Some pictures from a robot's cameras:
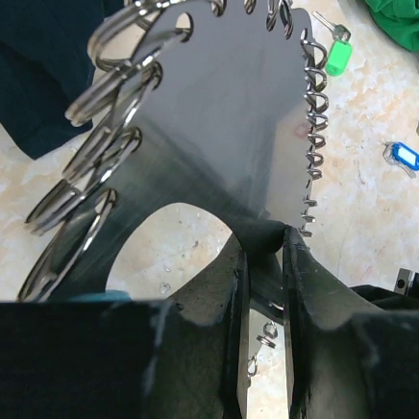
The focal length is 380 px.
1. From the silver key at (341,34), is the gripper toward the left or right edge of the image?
left
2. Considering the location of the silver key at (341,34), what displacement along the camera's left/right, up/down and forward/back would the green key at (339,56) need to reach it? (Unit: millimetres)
right: 5, up: 31 and forward: 14
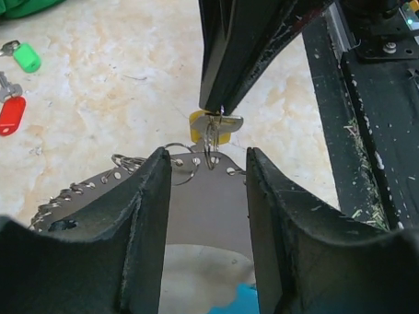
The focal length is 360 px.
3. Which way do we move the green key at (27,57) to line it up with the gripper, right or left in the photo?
right
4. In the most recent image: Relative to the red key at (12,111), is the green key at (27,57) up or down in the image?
up
